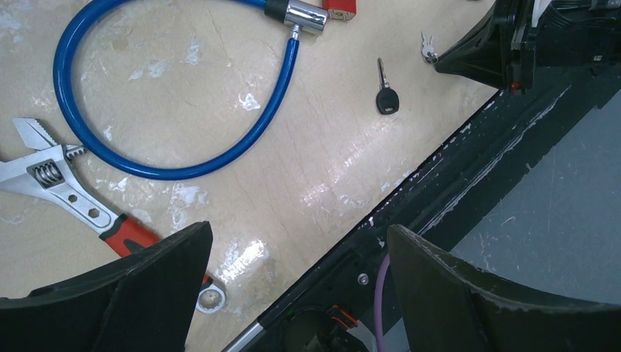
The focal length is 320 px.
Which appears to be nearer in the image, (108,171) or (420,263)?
(420,263)

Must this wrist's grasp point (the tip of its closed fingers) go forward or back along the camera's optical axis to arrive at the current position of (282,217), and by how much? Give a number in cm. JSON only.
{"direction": "forward", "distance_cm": 19.3}

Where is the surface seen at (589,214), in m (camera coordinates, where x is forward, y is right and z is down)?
(0.463, 0.408, 0.053)

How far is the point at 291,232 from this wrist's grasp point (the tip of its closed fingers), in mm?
202

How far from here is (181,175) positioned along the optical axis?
0.299 m

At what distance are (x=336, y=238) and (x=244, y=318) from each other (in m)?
0.133

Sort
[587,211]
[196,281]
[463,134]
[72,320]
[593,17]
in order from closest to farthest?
1. [72,320]
2. [196,281]
3. [593,17]
4. [463,134]
5. [587,211]

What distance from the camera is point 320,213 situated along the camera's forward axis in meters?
0.353

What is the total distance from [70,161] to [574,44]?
437 millimetres

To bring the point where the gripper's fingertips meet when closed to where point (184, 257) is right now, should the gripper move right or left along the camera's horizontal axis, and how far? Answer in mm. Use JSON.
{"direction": "left", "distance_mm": 41}

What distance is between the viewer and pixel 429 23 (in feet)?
1.199

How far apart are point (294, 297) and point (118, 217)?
196 millimetres

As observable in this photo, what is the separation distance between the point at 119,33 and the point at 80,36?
2.9 centimetres

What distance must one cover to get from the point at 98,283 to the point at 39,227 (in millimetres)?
281

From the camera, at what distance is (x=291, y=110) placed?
0.332 meters

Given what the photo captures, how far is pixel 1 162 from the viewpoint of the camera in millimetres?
255

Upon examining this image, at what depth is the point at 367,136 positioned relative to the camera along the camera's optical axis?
1.177 ft

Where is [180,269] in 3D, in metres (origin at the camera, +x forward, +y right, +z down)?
(0.112, -0.048, 0.032)

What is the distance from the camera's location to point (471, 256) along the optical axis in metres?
0.409

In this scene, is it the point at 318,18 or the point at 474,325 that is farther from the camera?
the point at 318,18

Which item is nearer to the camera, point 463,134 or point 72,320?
point 72,320

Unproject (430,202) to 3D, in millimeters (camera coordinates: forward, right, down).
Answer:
(387, 141, 30)

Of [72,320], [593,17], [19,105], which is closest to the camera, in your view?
[72,320]

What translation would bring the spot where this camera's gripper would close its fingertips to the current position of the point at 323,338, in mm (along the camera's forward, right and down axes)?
(109, 14, 107)

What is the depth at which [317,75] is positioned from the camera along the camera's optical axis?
33.5cm

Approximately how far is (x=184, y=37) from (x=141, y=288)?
0.276m

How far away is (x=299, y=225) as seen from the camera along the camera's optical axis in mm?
348
